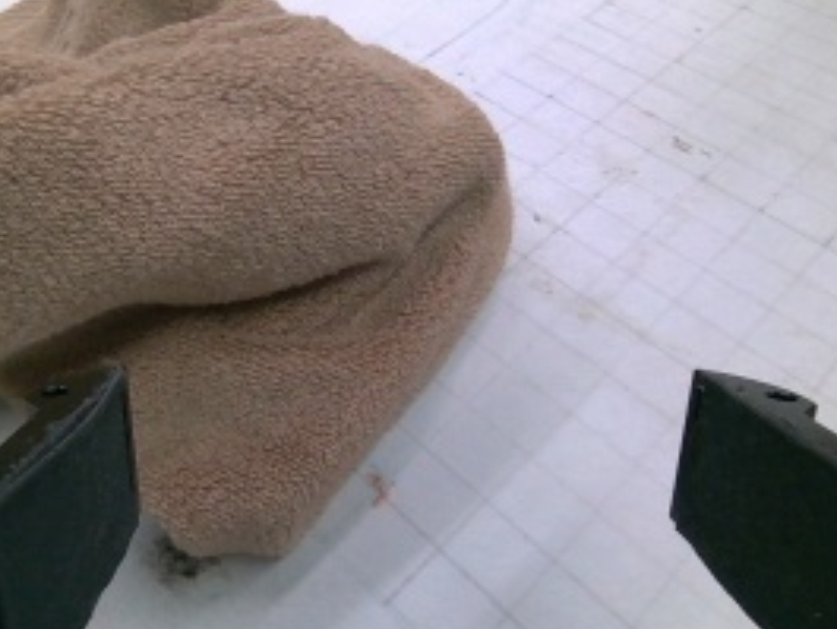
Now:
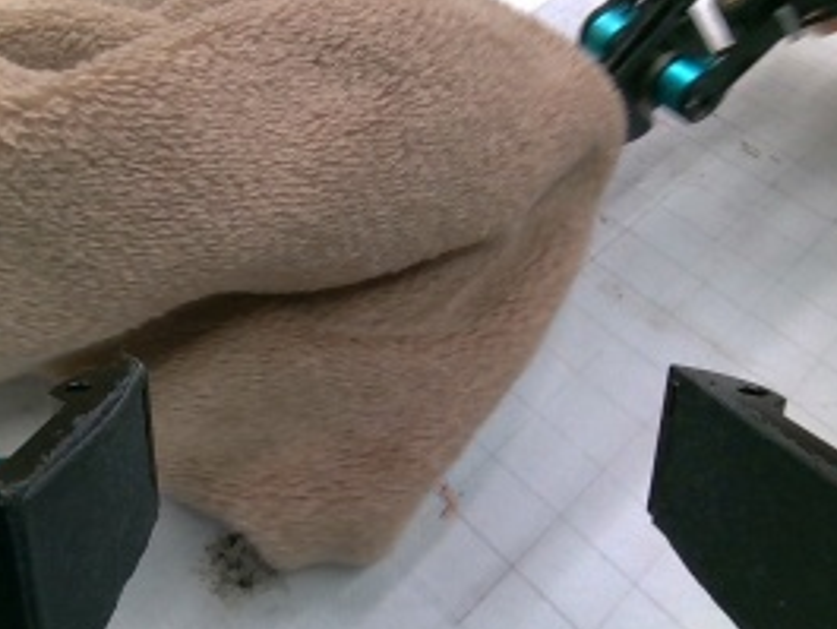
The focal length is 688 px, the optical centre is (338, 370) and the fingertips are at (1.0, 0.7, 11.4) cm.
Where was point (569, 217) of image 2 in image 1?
[462, 239]
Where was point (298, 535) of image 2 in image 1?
[204, 523]
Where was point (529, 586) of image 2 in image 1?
[453, 565]
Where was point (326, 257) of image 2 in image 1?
[233, 269]
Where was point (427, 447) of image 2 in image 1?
[326, 442]
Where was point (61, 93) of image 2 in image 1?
out of view
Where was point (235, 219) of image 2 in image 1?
[145, 232]
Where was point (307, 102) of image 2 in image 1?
[213, 132]
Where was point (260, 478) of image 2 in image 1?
[173, 471]
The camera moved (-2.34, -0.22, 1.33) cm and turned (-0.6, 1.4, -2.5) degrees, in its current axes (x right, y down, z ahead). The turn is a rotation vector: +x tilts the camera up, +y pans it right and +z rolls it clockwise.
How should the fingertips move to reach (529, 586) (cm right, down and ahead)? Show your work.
Match in image 1: (453, 565)
Lens distortion: small
With the camera's turn undone = (453, 565) rotated by (0.6, -1.4, 2.5) degrees = (427, 561)
Shift in x = 427 - 529 = -102 px
Pixels from centre = 427 - 338 = 89 px
Depth = (focal length * move right - pixels from centre * move ahead) / shift = (688 * (-2.34) - 89 * 1.33) / (-102) = (-1609.92 - 118.37) / (-102) = -1728.29 / (-102) = 16.9 cm
Right of the camera = (x - centre x) * depth / focal length = (529 - 338) * 16.9 / 688 = 4.7 cm
Down from the camera = (y - centre y) * depth / focal length = (586 - 370) * 16.9 / 688 = 5.3 cm
From the fingertips = (right, down, depth) - fingertips = (4.7, 5.3, 16.9) - (1.0, 0.7, 11.4) = (3.7, 4.6, 5.5) cm
Between the fingers? no
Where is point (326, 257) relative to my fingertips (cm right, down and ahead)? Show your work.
Match in image 1: (233, 269)
Lens distortion: small
With the camera's turn undone = (233, 269) rotated by (0.6, -1.4, 2.5) degrees = (220, 256)
Shift in x = 220 - 326 = -106 px
Pixels from centre = 220 - 338 = -118 px
Depth = (focal length * move right - pixels from centre * move ahead) / shift = (688 * (-2.34) - (-118) * 1.33) / (-106) = (-1609.92 - (-156.94)) / (-106) = -1452.98 / (-106) = 13.7 cm
Right of the camera = (x - centre x) * depth / focal length = (326 - 338) * 13.7 / 688 = -0.2 cm
Down from the camera = (y - centre y) * depth / focal length = (257 - 370) * 13.7 / 688 = -2.3 cm
From the fingertips = (right, down, depth) - fingertips = (-0.2, -2.3, 13.7) - (1.0, 0.7, 11.4) = (-1.2, -3.0, 2.3) cm
Between the fingers? no
